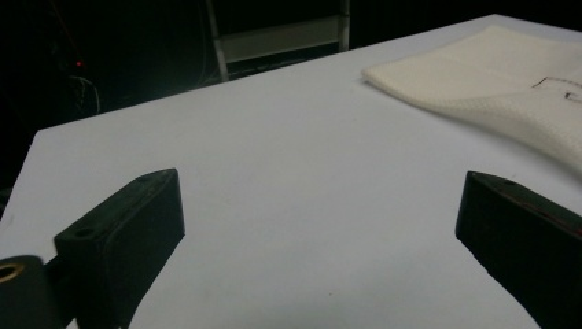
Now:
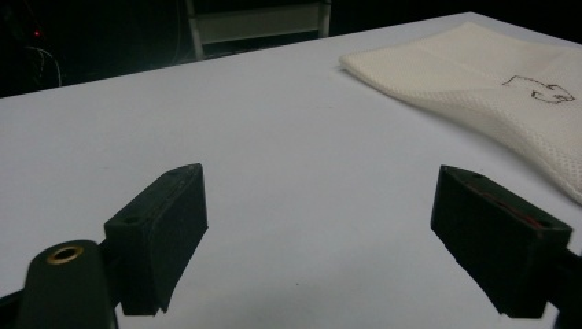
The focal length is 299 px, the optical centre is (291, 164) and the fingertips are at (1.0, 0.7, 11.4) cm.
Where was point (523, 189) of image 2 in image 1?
[563, 197]
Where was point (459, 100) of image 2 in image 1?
[485, 106]
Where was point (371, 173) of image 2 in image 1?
[397, 183]
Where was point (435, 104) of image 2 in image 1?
[461, 112]
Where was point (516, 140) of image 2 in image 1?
[550, 144]
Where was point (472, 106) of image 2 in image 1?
[500, 111]
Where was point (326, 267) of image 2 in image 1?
[350, 281]
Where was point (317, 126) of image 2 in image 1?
[341, 139]
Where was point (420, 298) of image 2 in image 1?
[453, 309]
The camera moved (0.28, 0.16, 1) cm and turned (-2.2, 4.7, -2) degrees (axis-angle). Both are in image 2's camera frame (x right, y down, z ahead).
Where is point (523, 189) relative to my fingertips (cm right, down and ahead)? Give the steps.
In image 1: (563, 197)
Lens distortion: small
Without the rotation = (563, 197) rotated by (2.2, -4.7, 2) degrees = (519, 192)
Parallax in x = 519 - 523 = -4 px, too small to triangulate
Estimated depth ≈ 23.6 cm
Right of the camera ≈ 18.6 cm
Down from the camera ≈ 2.0 cm
Offset = (right, down, depth) - fingertips = (18.6, 2.0, 23.6) - (1.0, 0.7, 11.4) = (17.6, 1.3, 12.2) cm
Between the fingers? no
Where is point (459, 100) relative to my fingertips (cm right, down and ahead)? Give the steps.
In image 1: (485, 106)
Lens distortion: small
Without the rotation = (485, 106) rotated by (2.2, -4.7, 2) degrees = (455, 103)
Parallax in x = 455 - 459 = -4 px, too small to triangulate
Estimated depth ≈ 29.6 cm
Right of the camera ≈ 16.8 cm
Down from the camera ≈ -6.4 cm
Offset = (right, down, depth) - fingertips = (16.8, -6.4, 29.6) - (1.0, 0.7, 11.4) = (15.8, -7.1, 18.2) cm
Between the fingers? no
